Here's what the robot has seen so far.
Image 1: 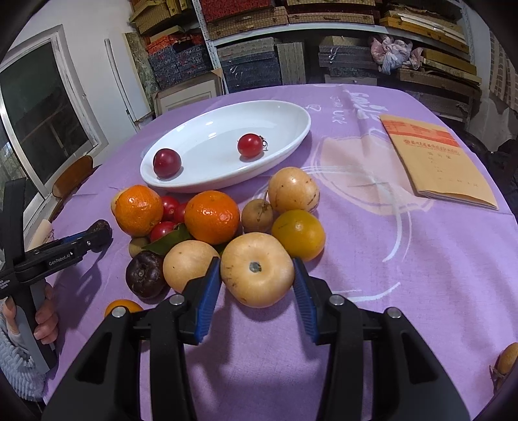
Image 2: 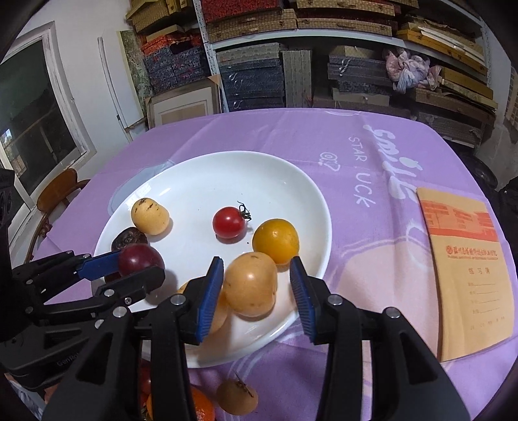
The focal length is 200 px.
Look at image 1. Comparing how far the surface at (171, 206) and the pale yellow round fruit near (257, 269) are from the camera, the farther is the surface at (171, 206).
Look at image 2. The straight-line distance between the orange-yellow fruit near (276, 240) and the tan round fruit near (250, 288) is 4.4 centimetres.
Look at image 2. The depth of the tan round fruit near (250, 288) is 11.5 centimetres.
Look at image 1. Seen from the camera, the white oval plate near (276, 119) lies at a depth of 30.6 centimetres.
